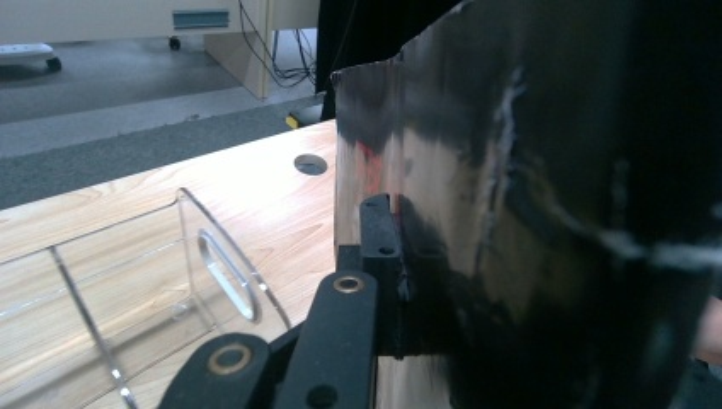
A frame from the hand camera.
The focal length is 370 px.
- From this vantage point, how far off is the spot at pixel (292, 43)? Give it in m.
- 1.879 metres
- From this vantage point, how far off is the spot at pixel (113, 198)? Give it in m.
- 0.420 metres
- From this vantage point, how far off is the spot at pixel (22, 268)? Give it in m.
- 0.227 metres
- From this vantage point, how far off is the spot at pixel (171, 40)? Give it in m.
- 1.992 metres
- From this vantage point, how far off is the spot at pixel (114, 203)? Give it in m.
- 0.416 metres
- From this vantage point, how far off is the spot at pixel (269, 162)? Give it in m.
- 0.530 metres
